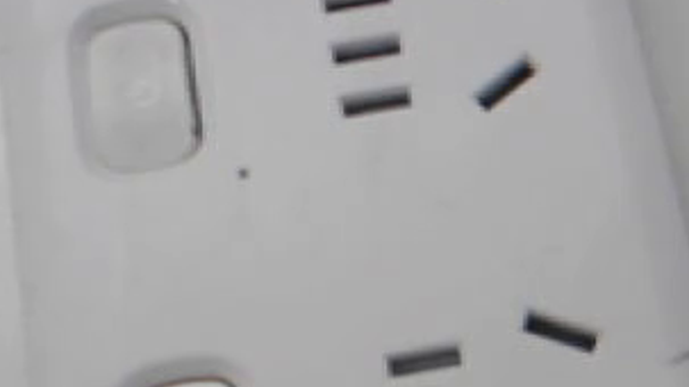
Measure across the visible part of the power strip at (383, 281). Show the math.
True size ≈ 7.6 cm
Edges: (25, 327), (686, 243)
Apparent size = √((686 − 25)² + (327 − 243)²) = 666 px
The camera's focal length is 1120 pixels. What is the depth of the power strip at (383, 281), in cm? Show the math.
Depth = focal length × true size ÷ apparent size = 1120 × 7.6 ÷ 666 = 12.8 cm
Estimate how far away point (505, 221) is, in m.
0.13
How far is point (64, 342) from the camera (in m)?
0.13
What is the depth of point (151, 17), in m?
0.14
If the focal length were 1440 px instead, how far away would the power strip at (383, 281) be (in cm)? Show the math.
Depth = focal length × true size ÷ apparent size = 1440 × 7.6 ÷ 666 = 16.4 cm
